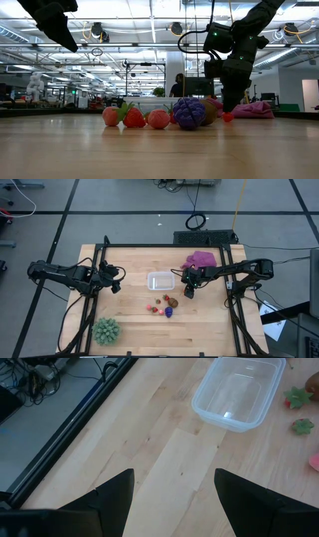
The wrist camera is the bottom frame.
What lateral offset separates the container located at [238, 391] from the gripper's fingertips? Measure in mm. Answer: 154 millimetres to the right
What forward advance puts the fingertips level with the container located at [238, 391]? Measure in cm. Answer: approximately 26.6 centimetres
